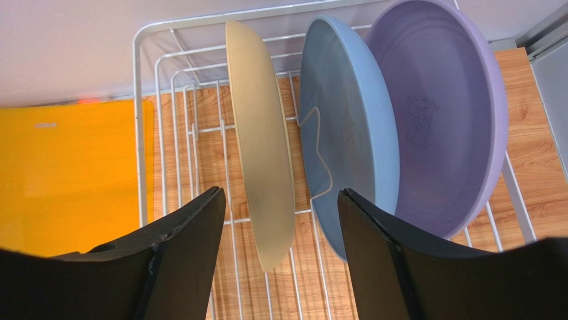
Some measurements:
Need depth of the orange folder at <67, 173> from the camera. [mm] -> Estimated at 335 mm.
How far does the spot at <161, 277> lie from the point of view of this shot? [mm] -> 75 mm.
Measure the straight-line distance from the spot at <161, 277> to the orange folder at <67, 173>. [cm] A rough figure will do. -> About 34 cm apart.
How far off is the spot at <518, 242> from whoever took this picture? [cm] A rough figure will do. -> 32 cm from the camera.
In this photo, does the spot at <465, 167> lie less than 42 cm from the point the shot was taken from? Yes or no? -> yes
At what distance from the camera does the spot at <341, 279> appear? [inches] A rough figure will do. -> Estimated at 13 in.
